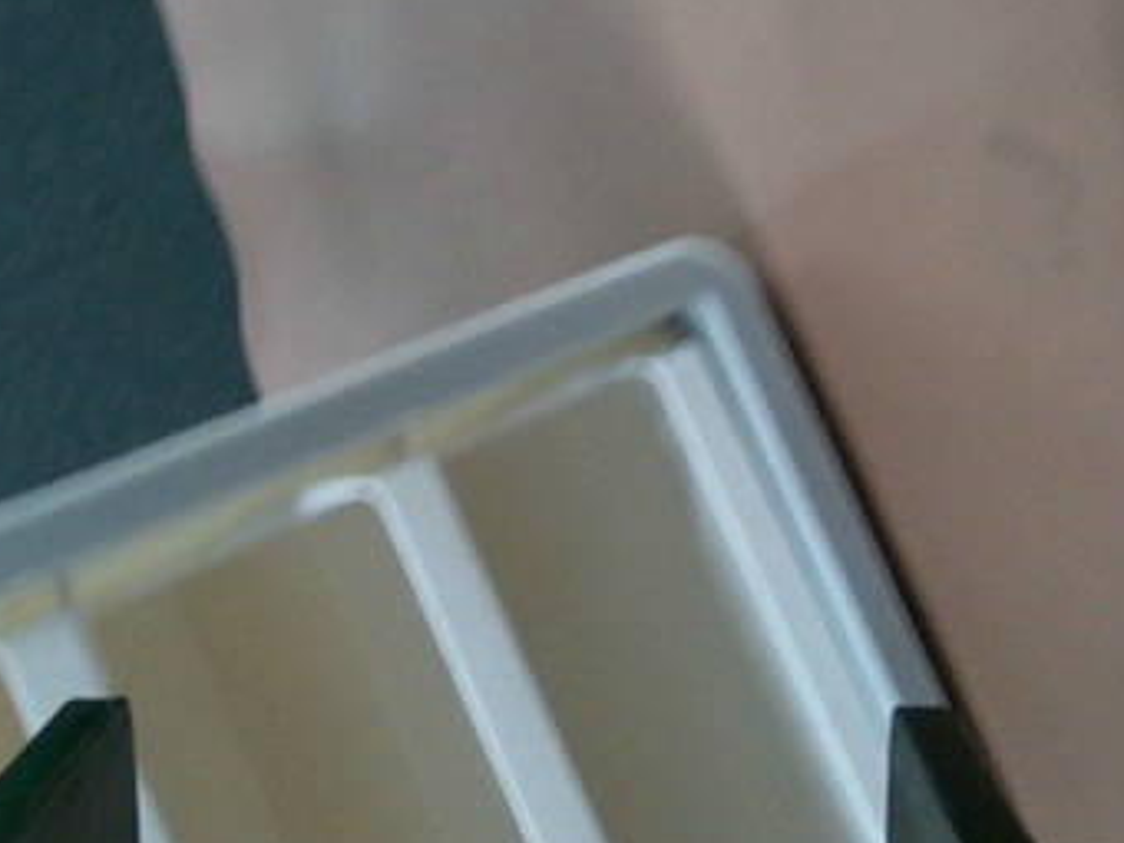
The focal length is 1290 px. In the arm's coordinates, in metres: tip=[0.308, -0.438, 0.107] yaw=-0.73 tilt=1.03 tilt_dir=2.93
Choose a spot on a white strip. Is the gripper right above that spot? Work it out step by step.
White strip: at (504, 705)
Going straight down, the gripper lands at: (1078, 448)
Gap right in the image ≈ -0.046 m
Gap up in the image ≈ -0.046 m
Image right, in the arm's axes = (cos(yaw), sin(yaw)) = (cos(-0.73), sin(-0.73)) = (0.745, -0.667)
Image up, in the arm's axes = (-sin(yaw), cos(yaw)) = (0.667, 0.745)
Move = gap right · image right + gap up · image up = -0.046 · (0.745, -0.667) + (-0.046) · (0.667, 0.745) = (-0.065, -0.004) m
Target = tip + move = (0.308, -0.438) + (-0.065, -0.004) = (0.243, -0.442) m
Distance to move = √((-0.065)² + (-0.004)²) = 0.065 m
Lined up (within 0.02 m)? 0.065 ≥ 0.02, so no
